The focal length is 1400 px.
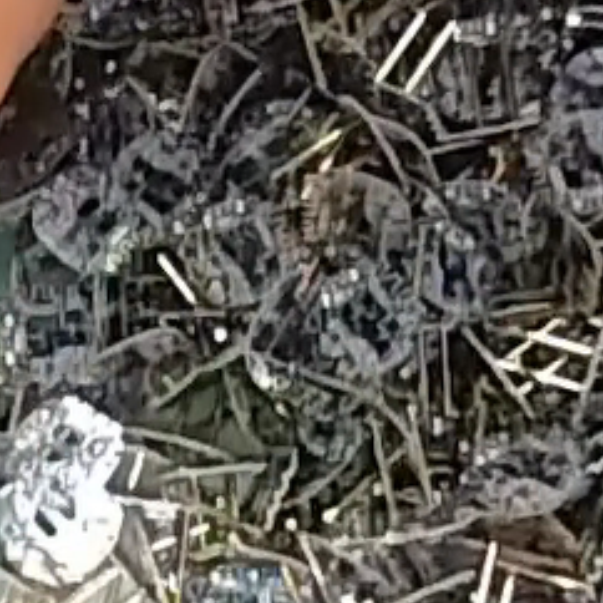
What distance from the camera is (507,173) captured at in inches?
12.50

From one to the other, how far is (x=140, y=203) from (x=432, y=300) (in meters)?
0.065

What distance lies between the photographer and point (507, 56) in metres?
0.318

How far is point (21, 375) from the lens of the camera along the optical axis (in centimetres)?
29.8

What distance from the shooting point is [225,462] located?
30.0 cm

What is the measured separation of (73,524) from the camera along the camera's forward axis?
291 mm

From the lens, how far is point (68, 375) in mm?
301

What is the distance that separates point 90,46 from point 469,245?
96mm

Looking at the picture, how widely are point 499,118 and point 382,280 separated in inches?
2.18

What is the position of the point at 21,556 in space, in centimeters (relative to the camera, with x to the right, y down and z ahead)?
(-5.8, 5.3, 28.8)

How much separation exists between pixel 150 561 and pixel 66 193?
0.080 metres

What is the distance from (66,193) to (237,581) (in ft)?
0.295

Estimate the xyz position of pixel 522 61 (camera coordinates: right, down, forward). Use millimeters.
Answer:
(49, -54, 320)

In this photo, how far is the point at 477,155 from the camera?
1.037ft

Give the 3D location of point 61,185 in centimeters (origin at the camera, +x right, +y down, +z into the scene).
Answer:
(-5.2, -2.5, 30.1)

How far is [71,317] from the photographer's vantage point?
0.303 metres

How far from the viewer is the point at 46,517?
0.952ft
